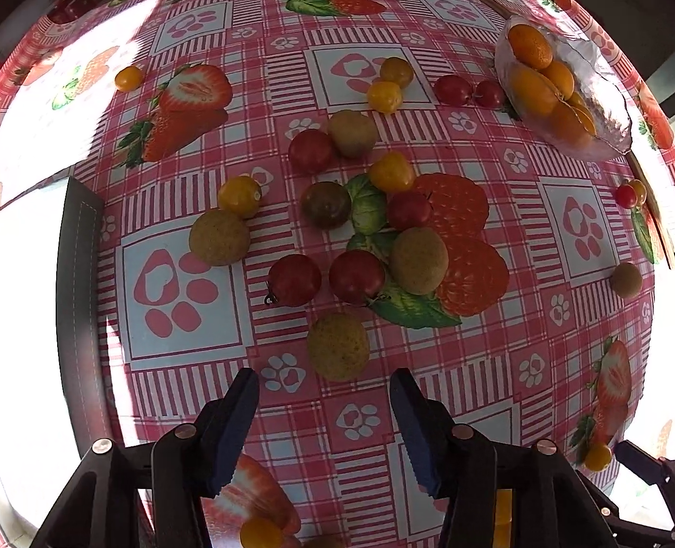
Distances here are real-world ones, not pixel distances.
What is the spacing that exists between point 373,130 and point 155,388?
0.158m

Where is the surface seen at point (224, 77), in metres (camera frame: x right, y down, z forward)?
(-0.069, -0.126, 0.148)

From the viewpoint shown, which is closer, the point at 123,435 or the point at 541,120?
the point at 123,435

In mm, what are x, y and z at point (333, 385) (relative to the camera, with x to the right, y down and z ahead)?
(-2, 48, 123)

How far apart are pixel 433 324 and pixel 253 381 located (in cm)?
8.3

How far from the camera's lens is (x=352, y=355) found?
4.46 inches

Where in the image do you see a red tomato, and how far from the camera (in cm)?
(295, 279), 11.5 cm

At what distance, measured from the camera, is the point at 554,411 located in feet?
0.425

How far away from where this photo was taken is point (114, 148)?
0.134 metres

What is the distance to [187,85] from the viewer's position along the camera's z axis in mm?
145

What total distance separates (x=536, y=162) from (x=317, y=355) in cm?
18.5

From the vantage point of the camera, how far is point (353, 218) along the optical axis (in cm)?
13.6

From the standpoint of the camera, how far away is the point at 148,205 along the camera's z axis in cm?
12.9

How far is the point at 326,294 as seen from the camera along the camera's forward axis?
0.130 metres

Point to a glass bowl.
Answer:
(619, 128)

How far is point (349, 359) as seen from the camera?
0.113 meters

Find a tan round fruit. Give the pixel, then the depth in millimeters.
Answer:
[338,347], 114 millimeters

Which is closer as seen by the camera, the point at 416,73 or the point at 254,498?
the point at 254,498

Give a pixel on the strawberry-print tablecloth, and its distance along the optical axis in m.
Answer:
[489, 392], 0.128 m

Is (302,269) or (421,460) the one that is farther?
(302,269)

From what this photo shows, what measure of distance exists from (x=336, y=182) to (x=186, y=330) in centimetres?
9.5
